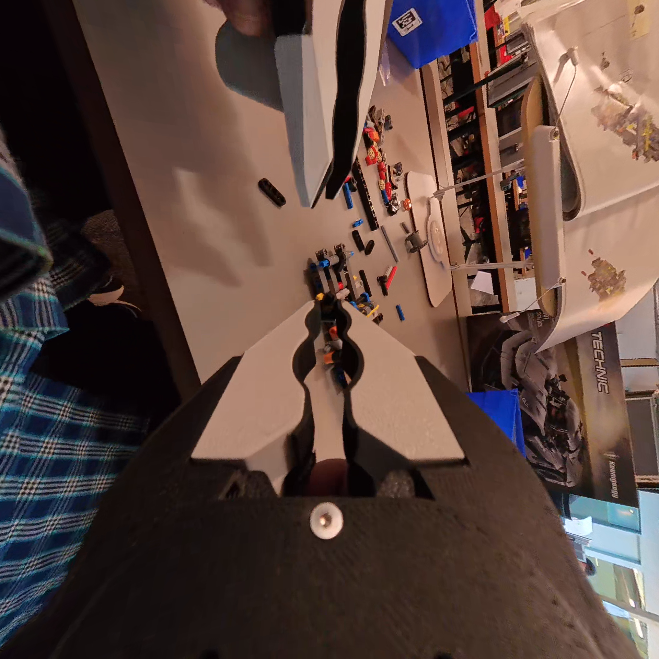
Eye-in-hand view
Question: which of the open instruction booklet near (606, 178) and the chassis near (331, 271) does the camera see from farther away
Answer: In this photo, of the open instruction booklet near (606, 178) and the chassis near (331, 271), the more distant one is the open instruction booklet.

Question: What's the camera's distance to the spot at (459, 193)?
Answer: Measured from the camera, the spot at (459, 193) is 400.0 cm away.

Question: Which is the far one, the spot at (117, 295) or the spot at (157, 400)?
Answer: When the spot at (117, 295) and the spot at (157, 400) are compared by camera distance, the farther is the spot at (117, 295).

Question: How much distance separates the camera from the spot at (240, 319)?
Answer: From where the picture was taken, the spot at (240, 319) is about 17.5 cm away.

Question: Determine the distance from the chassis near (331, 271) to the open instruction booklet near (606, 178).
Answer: The distance separating the chassis near (331, 271) and the open instruction booklet near (606, 178) is roughly 38.4 cm.

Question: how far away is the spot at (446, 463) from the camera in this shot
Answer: By my estimate, the spot at (446, 463) is 6.3 cm from the camera.

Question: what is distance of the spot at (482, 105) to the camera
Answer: Seen from the camera, the spot at (482, 105) lies at a depth of 143.5 cm.

